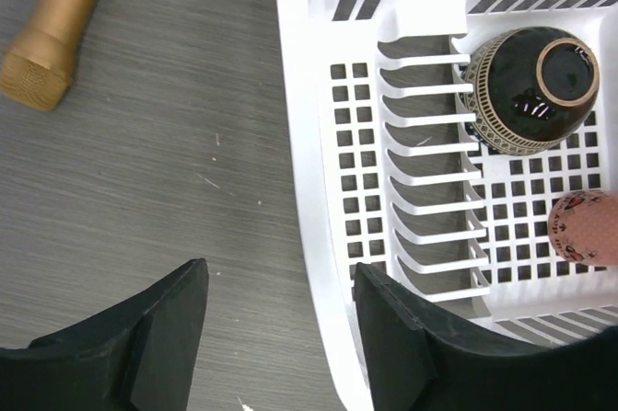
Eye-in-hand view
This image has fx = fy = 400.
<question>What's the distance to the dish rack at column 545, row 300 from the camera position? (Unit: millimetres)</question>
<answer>371 millimetres</answer>
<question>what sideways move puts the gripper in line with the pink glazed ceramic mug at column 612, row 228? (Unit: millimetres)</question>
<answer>Right by 264 millimetres</answer>
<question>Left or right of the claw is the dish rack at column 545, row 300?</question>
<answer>Right</answer>
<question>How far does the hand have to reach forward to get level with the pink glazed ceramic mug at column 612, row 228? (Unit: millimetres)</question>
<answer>114 millimetres</answer>
